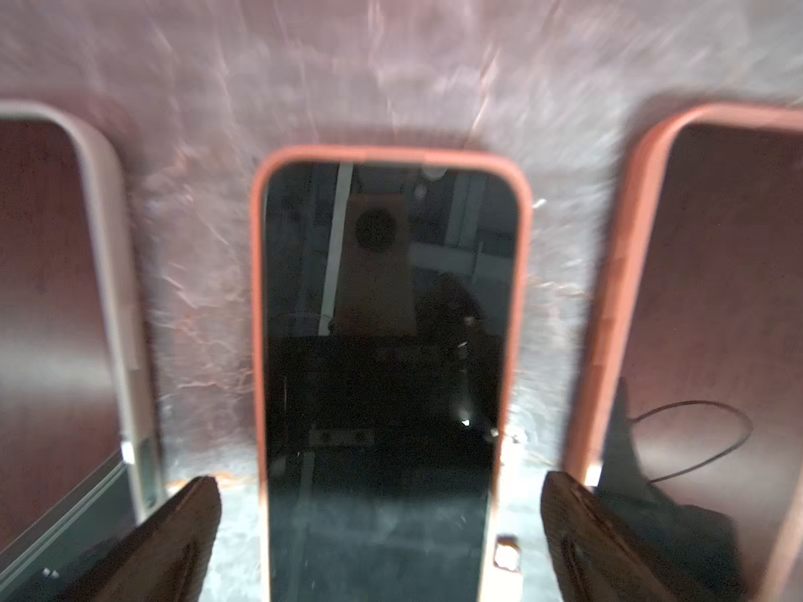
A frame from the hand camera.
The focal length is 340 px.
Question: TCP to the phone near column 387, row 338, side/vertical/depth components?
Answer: 0.2 centimetres to the right, 3.2 centimetres up and 2.3 centimetres forward in the gripper frame.

